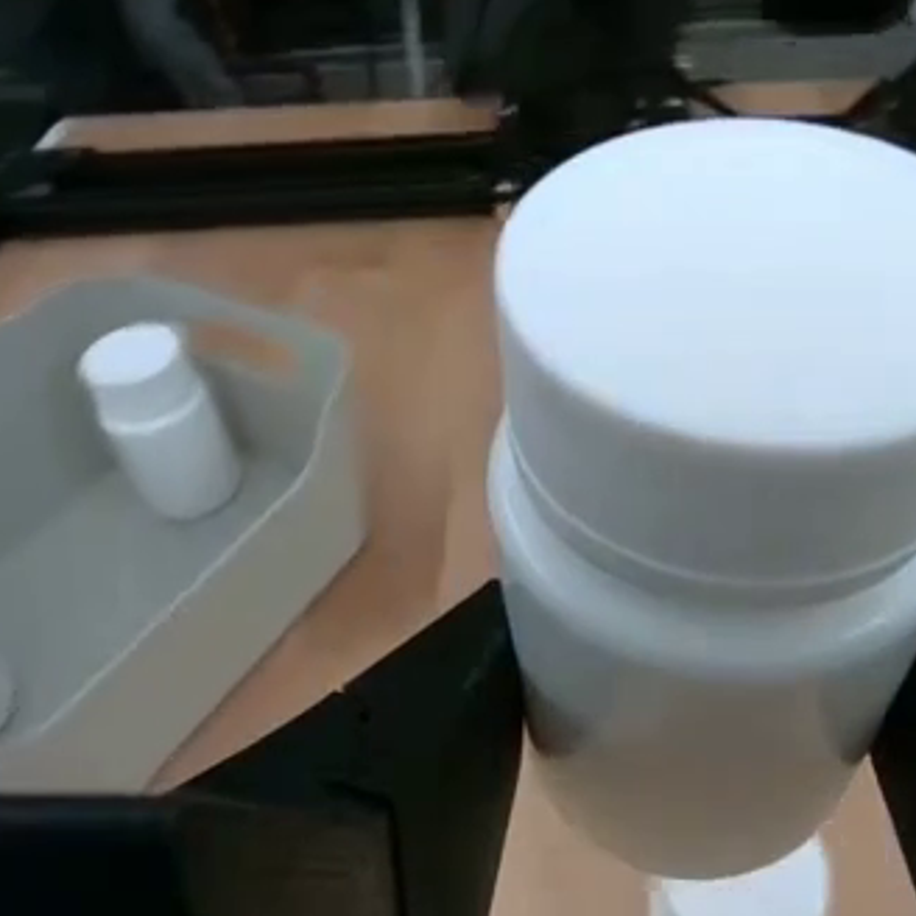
### From the viewpoint of someone facing the lens, which side is the bottle at <141, 375> on when compared to the white cap at <769, 283>, left or right?
right

### Suppose a detector swapped the horizontal pixel positions of the white cap at <769, 283> and the bottle at <141, 375>, with x growing rightward. Would the x-value it gives the white cap at <769, 283> be too small or too large?
too small

### Suppose a lens blur is added that grows stronger with distance from the camera. Which of the white cap at <769, 283> or the bottle at <141, 375> would be more blurred?
the bottle

